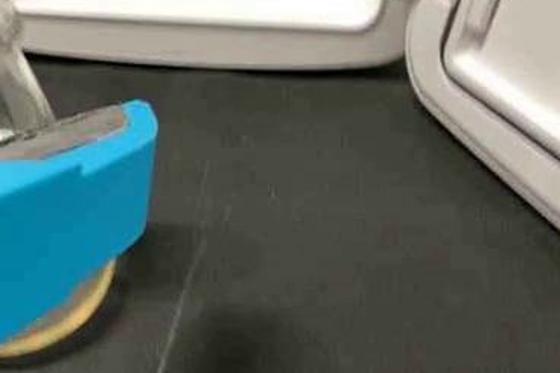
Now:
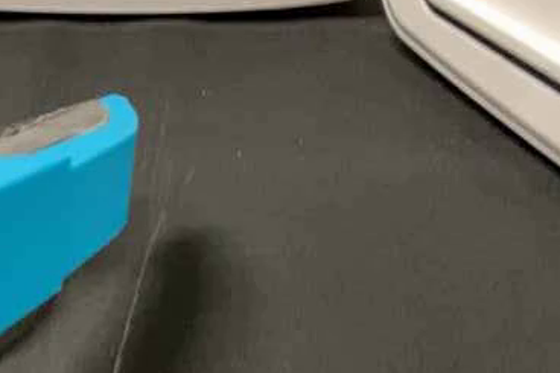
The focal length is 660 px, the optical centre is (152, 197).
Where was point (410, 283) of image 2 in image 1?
[416, 317]
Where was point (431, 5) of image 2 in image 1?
[450, 76]
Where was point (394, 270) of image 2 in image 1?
[403, 304]
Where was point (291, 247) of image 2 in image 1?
[314, 278]
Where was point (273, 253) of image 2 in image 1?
[298, 282]
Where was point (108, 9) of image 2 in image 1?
[162, 60]
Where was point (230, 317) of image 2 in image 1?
[258, 333]
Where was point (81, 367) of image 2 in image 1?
[130, 364]
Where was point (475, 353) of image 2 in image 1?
out of view
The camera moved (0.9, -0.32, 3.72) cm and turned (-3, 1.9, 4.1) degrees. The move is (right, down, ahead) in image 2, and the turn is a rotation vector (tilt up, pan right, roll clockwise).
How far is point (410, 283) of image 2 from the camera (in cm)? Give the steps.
Match in image 1: (416, 317)
Lens distortion: small
Without the rotation = (416, 317) rotated by (3, -1.9, -4.1) degrees = (396, 262)
Shift in y = 262 − 283 = -21 px
Pixels from centre = 262 − 197 = 65 px
Depth = (focal length × move down − pixels from centre × move ahead) / shift = (660 × (-0.32) − 65 × 3.72) / (-21) = (-211.2 − 241.8) / (-21) = -453 / (-21) = 21.6 cm
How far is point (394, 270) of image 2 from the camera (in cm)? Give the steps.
Match in image 1: (403, 304)
Lens distortion: small
Without the rotation = (403, 304) rotated by (3, -1.9, -4.1) degrees = (382, 251)
Shift in y = 251 − 270 = -19 px
Pixels from centre = 251 − 197 = 54 px
Depth = (focal length × move down − pixels from centre × move ahead) / shift = (660 × (-0.32) − 54 × 3.72) / (-19) = (-211.2 − 200.88) / (-19) = -412.08 / (-19) = 21.7 cm
